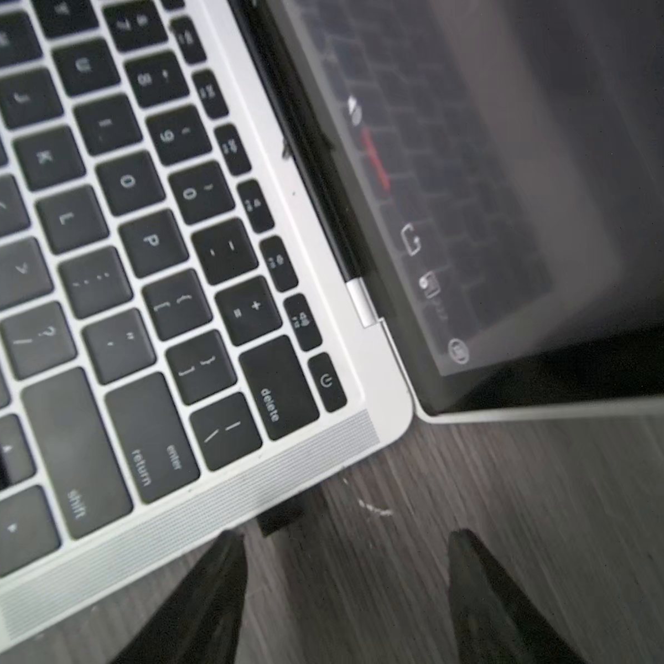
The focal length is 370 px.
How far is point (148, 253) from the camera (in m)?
0.111
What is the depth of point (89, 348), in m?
0.105
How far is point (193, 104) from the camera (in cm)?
11.9
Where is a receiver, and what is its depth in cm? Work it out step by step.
Location: (291, 510)
Endpoints: (259, 527), (305, 503)
Apparent span = sqrt((305 - 259)^2 + (527 - 503)^2) = 52 px
True span ≈ 1.5 cm
Distance = focal length * true span / apparent span = 370 * 1.5 / 52 = 10.7 cm
